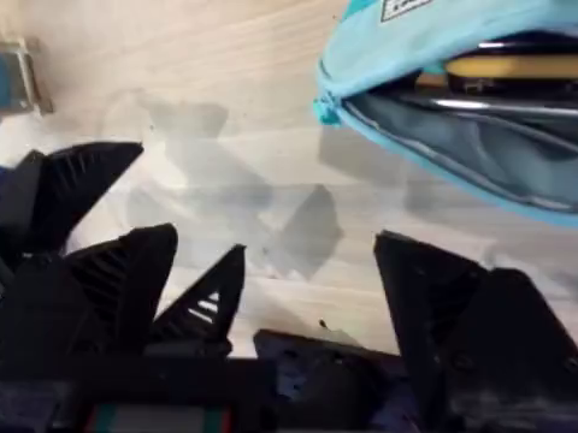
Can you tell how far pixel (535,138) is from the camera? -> From where the picture was taken, pixel (535,138) is about 20.6 cm away.
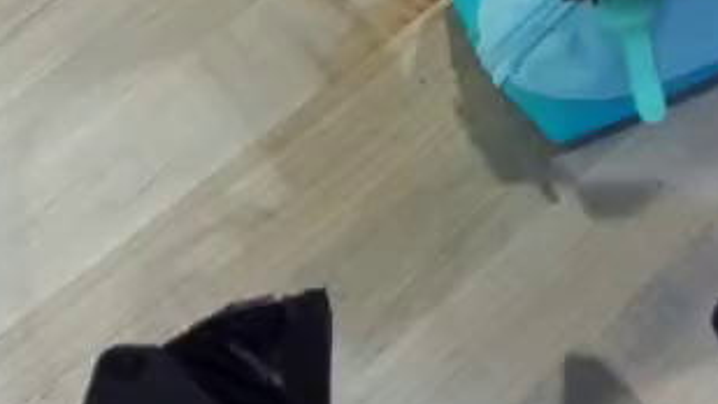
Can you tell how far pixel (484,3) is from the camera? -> From where the picture was taken, pixel (484,3) is about 32.0 cm away.
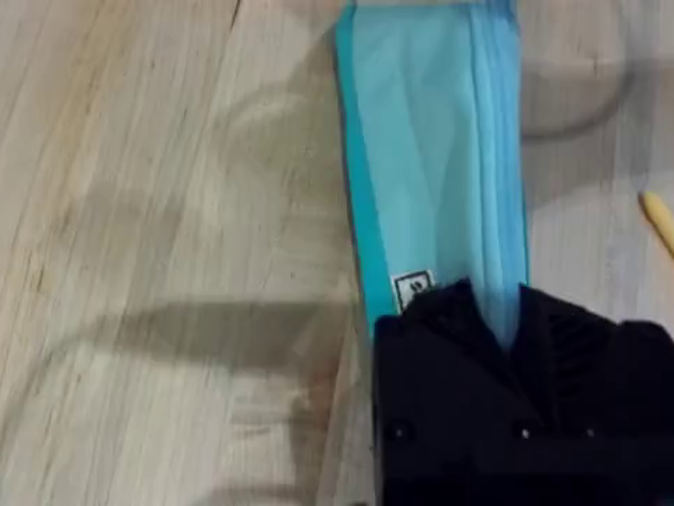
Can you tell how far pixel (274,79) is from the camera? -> From where the picture was taken, pixel (274,79) is about 27.9 cm away.
